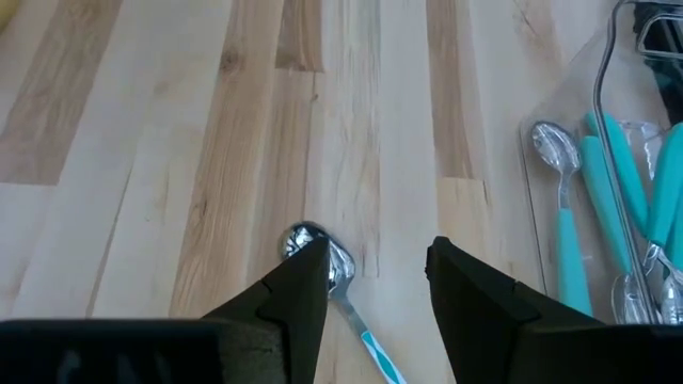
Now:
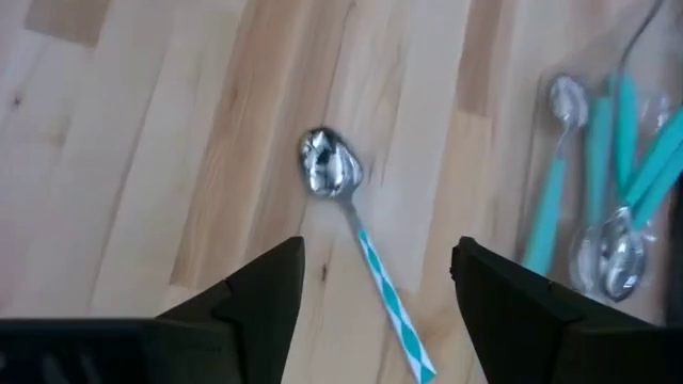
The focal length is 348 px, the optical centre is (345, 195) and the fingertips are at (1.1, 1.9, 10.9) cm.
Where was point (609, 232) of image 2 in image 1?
[652, 280]
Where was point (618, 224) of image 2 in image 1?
[656, 266]
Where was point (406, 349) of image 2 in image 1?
out of view
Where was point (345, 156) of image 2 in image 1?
[332, 249]
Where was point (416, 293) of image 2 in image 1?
out of view
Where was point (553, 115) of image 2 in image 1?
[543, 162]
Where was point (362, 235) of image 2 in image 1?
[366, 337]
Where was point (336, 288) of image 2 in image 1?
out of view
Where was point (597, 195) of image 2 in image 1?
[620, 240]
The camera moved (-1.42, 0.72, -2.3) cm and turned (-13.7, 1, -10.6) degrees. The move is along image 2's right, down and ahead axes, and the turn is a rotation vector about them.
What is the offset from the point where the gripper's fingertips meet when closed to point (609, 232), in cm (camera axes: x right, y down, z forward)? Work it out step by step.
Match in image 1: (652, 280)
Lens distortion: small, but the parallax is too slight for a reliable depth
Estimated depth ≈ 27.4 cm
Right of the camera ≈ 21.1 cm
Down from the camera ≈ 2.9 cm
From the fingertips = (right, down, depth) − fingertips = (21.1, 2.9, 27.4) − (1.1, 1.9, 10.9) = (20.0, 1.0, 16.5) cm
Between the fingers? no
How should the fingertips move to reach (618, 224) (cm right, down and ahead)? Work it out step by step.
Match in image 1: (656, 266)
Lens distortion: small, but the parallax is too slight for a reliable depth
Estimated depth ≈ 27.7 cm
Right of the camera ≈ 22.0 cm
Down from the camera ≈ 2.4 cm
From the fingertips = (right, down, depth) − fingertips = (22.0, 2.4, 27.7) − (1.1, 1.9, 10.9) = (20.9, 0.5, 16.8) cm
Between the fingers? no
